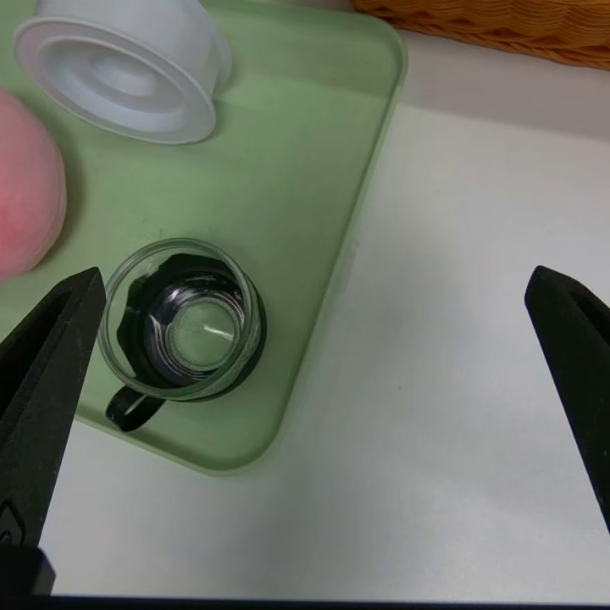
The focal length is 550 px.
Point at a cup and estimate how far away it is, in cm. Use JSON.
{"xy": [184, 314], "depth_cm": 30.5}
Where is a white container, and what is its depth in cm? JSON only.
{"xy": [128, 58], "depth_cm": 26.8}
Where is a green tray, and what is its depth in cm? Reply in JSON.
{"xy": [256, 191], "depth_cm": 31.4}
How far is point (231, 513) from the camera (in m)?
0.28
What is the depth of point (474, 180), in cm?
29.3
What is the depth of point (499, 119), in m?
0.30
